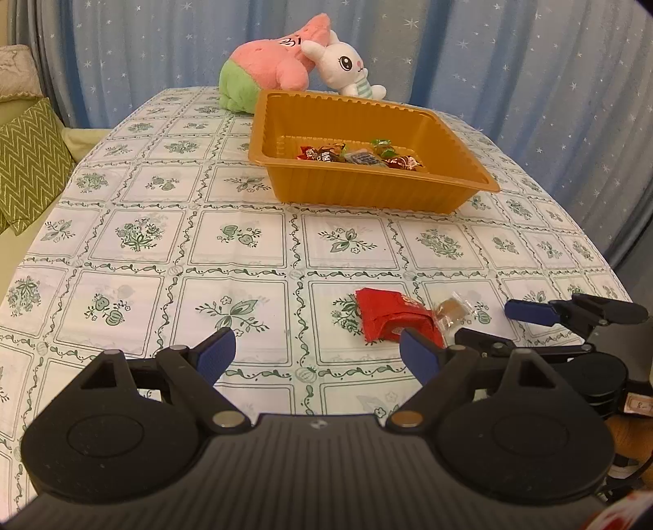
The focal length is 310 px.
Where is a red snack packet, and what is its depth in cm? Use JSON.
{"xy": [386, 312], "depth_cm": 20.2}
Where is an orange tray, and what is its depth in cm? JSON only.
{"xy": [289, 120], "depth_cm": 40.6}
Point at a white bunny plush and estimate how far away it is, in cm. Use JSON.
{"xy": [338, 63], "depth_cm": 45.2}
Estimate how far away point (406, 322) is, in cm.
20.0
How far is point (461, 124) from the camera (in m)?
0.674
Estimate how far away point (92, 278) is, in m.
0.208
